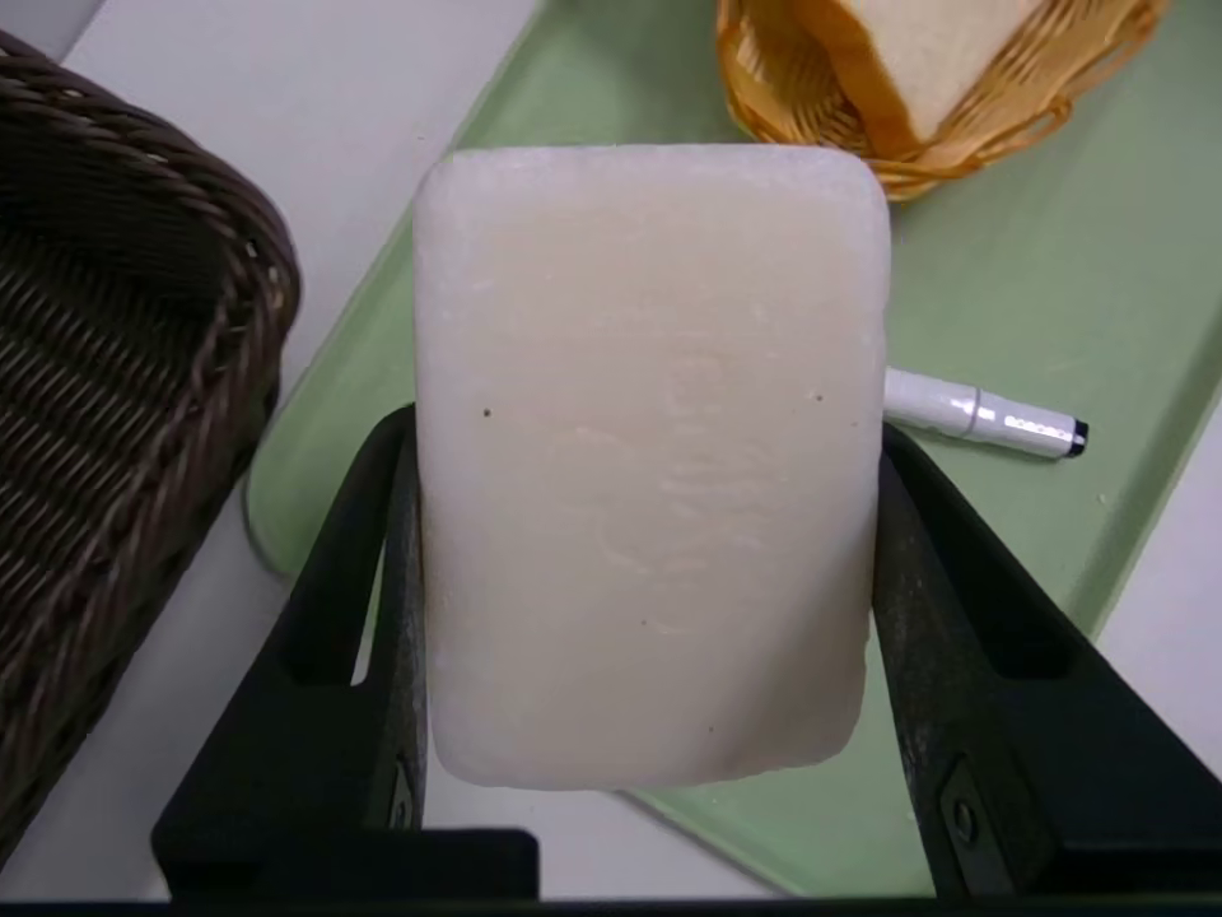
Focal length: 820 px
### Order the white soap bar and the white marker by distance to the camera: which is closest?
white soap bar

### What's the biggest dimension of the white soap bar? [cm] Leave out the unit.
8.9

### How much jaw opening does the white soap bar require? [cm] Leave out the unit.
6.2

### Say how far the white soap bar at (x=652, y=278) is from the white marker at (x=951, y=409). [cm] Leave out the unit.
19.2

